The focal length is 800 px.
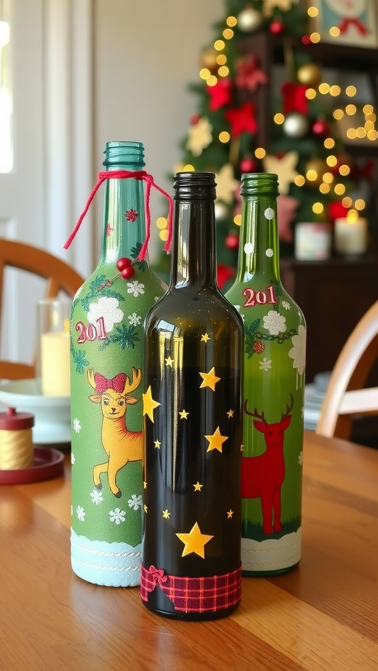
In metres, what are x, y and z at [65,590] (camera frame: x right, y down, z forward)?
(-0.08, 0.18, 0.55)

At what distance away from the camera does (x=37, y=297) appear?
2.84 meters

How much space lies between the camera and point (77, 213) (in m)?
2.82

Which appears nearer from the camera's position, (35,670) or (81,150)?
(35,670)

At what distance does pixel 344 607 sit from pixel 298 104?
2466mm

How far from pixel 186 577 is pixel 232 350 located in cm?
14

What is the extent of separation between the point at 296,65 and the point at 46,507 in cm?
240

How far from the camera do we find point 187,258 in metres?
0.49

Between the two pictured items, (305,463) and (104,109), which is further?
(104,109)

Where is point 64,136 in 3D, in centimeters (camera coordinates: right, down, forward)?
(-43, -70, 279)

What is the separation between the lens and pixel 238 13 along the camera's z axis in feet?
9.44

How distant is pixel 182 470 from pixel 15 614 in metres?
0.15

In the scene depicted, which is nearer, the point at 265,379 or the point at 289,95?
the point at 265,379

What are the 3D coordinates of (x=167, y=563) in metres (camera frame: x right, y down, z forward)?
(-0.01, 0.14, 0.49)

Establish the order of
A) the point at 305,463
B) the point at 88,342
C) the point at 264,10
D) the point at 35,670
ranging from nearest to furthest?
the point at 35,670 → the point at 88,342 → the point at 305,463 → the point at 264,10

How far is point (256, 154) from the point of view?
2762 mm

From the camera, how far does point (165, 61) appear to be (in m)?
2.96

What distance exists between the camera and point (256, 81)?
2748mm

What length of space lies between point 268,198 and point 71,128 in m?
2.38

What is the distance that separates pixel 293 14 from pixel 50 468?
236 centimetres

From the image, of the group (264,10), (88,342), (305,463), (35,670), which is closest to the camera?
(35,670)

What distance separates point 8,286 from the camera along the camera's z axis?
2789 millimetres

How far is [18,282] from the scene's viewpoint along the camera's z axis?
279 cm
